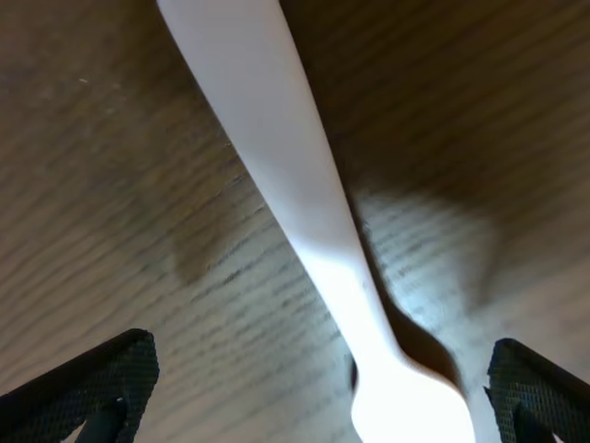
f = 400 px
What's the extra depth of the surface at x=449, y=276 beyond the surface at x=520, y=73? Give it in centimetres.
2.1 cm
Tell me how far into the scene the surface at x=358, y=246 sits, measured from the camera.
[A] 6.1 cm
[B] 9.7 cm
[B] 9.7 cm
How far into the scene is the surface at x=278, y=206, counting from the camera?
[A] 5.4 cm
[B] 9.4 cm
[B] 9.4 cm
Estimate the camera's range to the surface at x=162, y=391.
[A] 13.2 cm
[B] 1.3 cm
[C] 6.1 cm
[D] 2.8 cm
[A] 13.2 cm
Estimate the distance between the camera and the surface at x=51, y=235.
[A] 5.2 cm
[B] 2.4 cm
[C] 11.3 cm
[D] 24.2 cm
[C] 11.3 cm
